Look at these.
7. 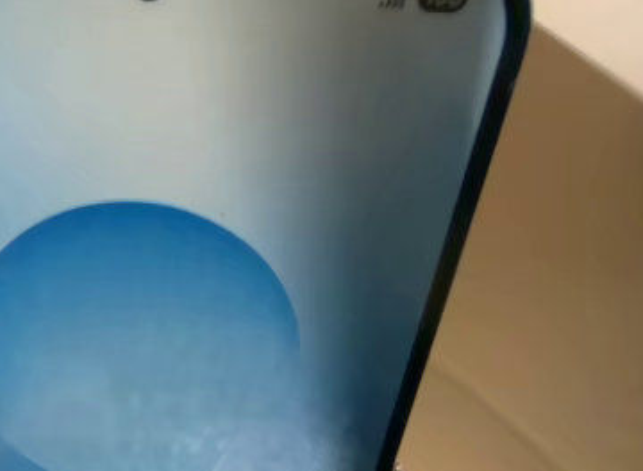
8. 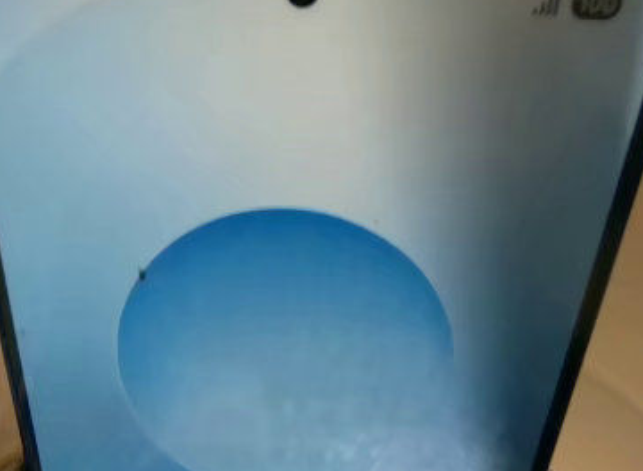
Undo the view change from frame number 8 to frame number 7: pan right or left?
left
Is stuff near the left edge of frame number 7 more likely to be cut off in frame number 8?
no
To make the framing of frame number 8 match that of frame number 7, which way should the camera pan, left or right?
right
